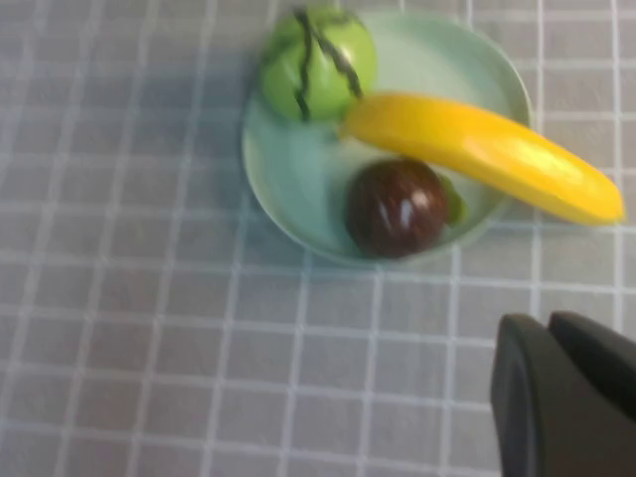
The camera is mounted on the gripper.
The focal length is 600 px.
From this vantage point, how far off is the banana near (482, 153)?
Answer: Somewhere near 33.2 cm.
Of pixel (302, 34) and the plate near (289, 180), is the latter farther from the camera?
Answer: Yes.
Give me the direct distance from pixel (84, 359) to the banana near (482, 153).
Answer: Just about 28.7 cm.
